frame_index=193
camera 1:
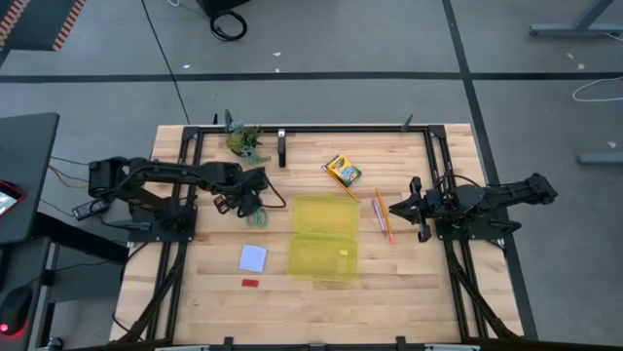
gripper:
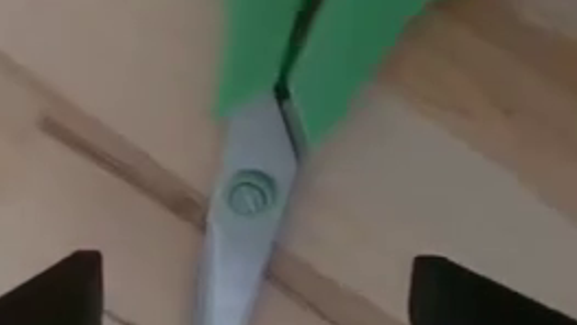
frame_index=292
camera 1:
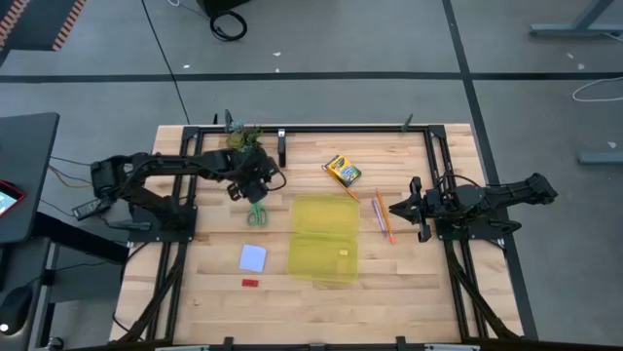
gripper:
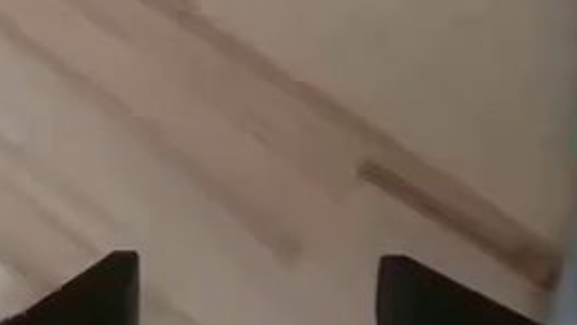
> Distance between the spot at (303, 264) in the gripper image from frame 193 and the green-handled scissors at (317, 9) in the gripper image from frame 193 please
6.0 centimeters
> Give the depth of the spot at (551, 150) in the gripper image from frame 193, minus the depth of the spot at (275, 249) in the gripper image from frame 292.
-2.4 centimeters
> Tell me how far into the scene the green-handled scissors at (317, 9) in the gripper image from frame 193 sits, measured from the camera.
13.3 centimeters
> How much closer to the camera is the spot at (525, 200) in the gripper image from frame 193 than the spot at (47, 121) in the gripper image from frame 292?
3.1 centimeters
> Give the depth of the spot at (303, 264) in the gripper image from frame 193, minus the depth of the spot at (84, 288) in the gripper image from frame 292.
7.7 centimeters
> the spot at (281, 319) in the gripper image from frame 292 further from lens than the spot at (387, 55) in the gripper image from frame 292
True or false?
true
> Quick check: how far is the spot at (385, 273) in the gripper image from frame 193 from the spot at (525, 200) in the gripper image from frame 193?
3.4 centimeters
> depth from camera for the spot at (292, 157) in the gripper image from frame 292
16.2 centimeters
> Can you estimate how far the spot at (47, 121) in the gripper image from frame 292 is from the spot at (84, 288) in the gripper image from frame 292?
10.5 centimeters
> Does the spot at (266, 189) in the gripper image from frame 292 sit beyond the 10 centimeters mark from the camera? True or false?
true
